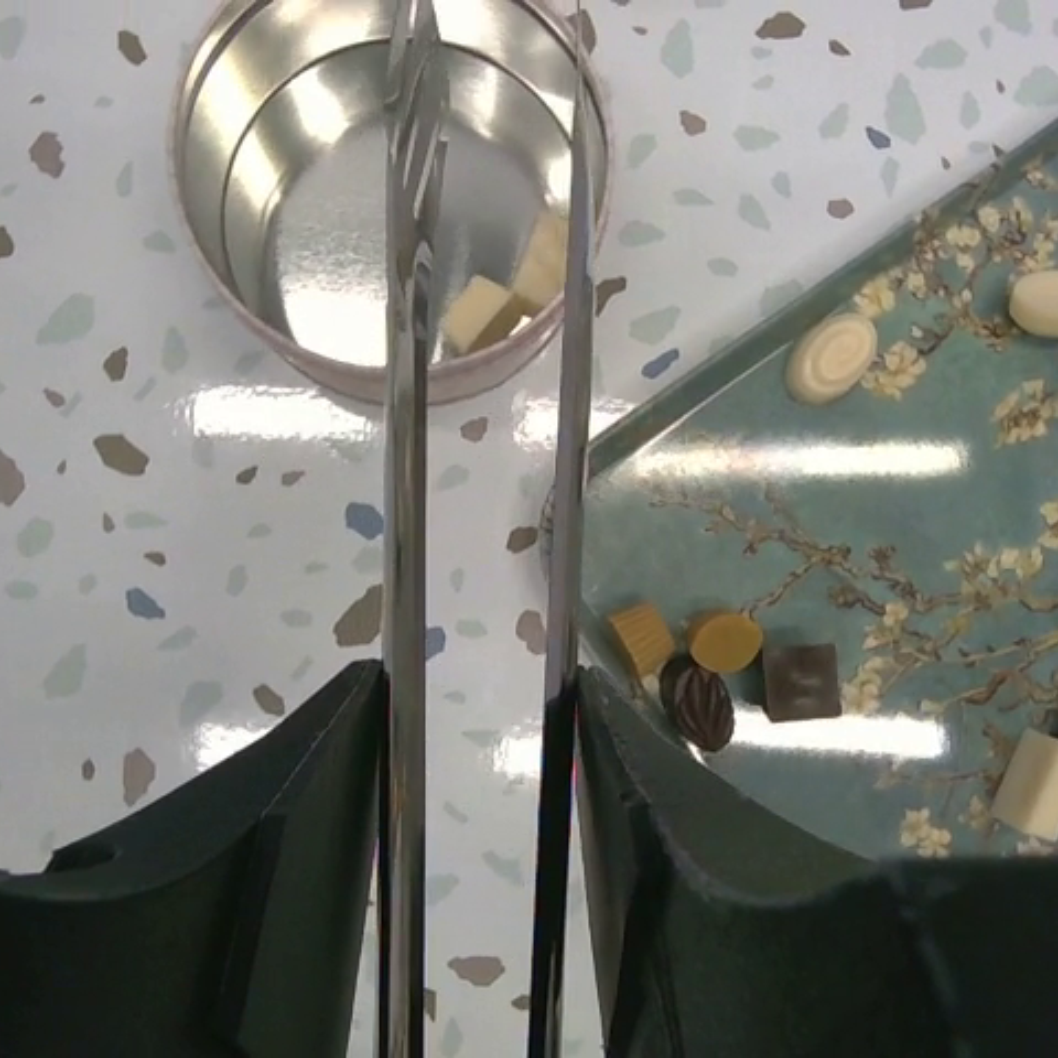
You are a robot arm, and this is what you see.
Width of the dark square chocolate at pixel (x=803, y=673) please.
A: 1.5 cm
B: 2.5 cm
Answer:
B
